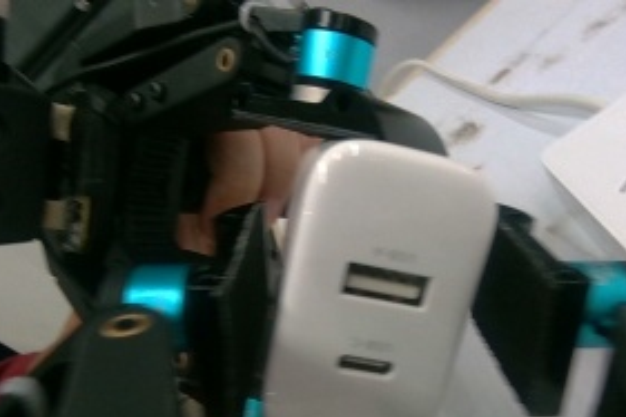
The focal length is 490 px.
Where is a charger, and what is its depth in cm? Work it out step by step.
Location: (393, 208)
Endpoints: (282, 279), (464, 324)
Span in the image = sqrt((464 - 282)^2 + (324 - 279)^2) = 187 px
Actual span: about 3.4 cm
Distance = focal length * actual span / span in the image = 490 * 3.4 / 187 = 8.9 cm
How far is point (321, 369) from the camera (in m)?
0.088
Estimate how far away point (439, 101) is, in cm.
42.3
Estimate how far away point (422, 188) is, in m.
0.083
